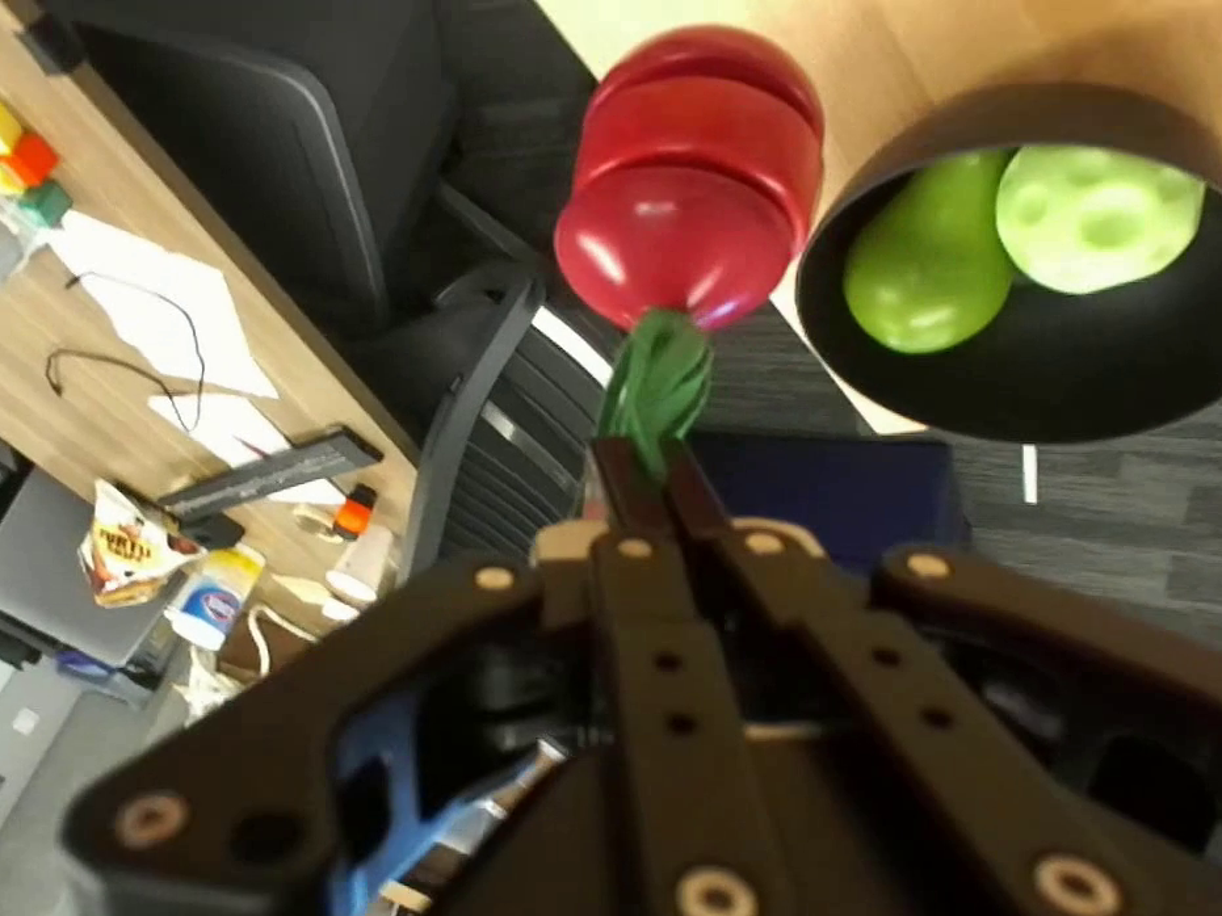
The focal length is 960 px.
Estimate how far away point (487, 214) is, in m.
1.737
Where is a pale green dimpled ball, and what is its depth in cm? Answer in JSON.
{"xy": [1097, 208], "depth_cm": 33.1}
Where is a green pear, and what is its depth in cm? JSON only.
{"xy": [928, 267], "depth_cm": 39.0}
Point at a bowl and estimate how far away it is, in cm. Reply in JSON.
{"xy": [1086, 369], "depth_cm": 43.6}
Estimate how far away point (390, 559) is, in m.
1.518
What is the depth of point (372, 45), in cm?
128.1
